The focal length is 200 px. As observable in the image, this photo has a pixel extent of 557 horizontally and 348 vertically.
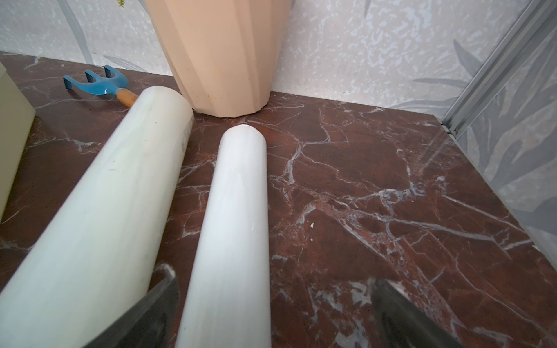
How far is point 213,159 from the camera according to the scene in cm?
26.0

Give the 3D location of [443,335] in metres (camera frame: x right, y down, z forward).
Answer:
(0.054, 0.047, 0.061)

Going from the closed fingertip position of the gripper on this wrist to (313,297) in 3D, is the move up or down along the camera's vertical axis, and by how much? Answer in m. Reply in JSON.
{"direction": "down", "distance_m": 0.045}

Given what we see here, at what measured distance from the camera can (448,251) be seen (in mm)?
202

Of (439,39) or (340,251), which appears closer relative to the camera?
(340,251)

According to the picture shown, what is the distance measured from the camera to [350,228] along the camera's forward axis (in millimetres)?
209

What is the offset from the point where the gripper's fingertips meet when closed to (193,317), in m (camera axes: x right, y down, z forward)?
(-0.046, 0.026, 0.017)

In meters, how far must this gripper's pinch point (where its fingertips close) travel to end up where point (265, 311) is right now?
0.038

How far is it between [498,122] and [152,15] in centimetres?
56.2

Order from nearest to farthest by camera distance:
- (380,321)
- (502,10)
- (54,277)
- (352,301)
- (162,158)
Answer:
(380,321)
(54,277)
(352,301)
(162,158)
(502,10)

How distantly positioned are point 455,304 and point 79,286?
280 mm

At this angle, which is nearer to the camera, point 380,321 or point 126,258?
point 380,321

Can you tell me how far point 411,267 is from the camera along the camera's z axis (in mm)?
187

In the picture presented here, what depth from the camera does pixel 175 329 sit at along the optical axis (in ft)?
0.473

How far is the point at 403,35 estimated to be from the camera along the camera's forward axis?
0.347 metres

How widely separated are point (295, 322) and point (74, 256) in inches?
6.06

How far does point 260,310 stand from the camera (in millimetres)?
118

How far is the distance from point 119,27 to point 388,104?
58.4cm

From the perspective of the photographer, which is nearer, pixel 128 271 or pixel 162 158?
pixel 128 271

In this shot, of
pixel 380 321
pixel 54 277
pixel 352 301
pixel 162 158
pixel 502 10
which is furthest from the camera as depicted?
pixel 502 10

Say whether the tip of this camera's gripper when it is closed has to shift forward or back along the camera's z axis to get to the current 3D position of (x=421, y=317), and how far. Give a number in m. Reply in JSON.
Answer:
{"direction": "back", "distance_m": 0.027}

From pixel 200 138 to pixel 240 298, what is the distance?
0.735 feet

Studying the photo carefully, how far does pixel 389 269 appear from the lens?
0.184 metres

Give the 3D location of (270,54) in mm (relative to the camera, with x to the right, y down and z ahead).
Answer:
(-2, -157, 272)

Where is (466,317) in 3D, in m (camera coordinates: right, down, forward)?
(0.163, 0.111, 0.163)

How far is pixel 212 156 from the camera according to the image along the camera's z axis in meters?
0.264

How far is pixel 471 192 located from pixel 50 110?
618 millimetres
